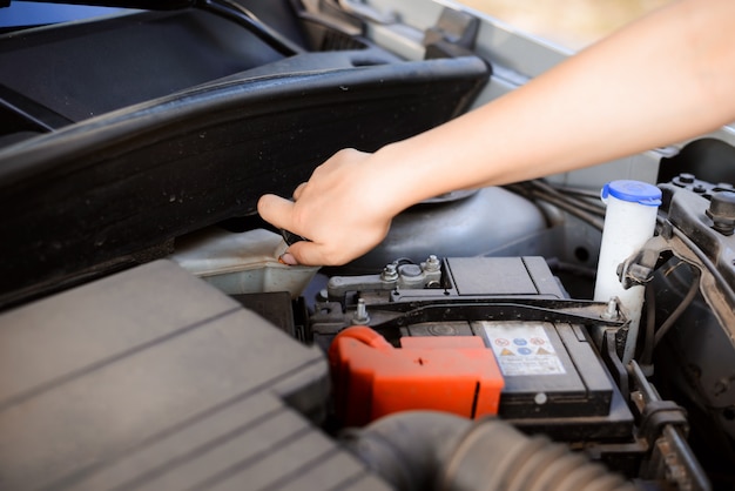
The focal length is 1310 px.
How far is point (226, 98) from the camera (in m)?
1.074
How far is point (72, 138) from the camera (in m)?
0.974
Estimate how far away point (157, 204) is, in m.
1.063
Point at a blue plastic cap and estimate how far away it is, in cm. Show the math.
Position in the image: (633, 193)
Endpoints: (602, 188), (660, 196)
Span in pixels = √((660 − 602)² + (196 − 188)²) = 59 px
True span ≈ 4.9 cm
Distance = focal length × true span / span in pixels = 1310 × 4.9 / 59 = 108.8 cm
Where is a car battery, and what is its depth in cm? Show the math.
Position in the image: (514, 340)
Endpoints: (341, 281), (632, 417)
Span in pixels = √((632 − 341)² + (417 − 281)²) = 321 px
True span ≈ 25.8 cm
Distance = focal length × true span / span in pixels = 1310 × 25.8 / 321 = 105.3 cm
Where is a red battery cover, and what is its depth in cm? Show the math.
Position in the image: (411, 376)
Endpoints: (331, 374), (501, 378)
Span in pixels = √((501 − 331)² + (378 − 374)²) = 170 px
True span ≈ 12.3 cm
Distance = focal length × true span / span in pixels = 1310 × 12.3 / 170 = 94.8 cm
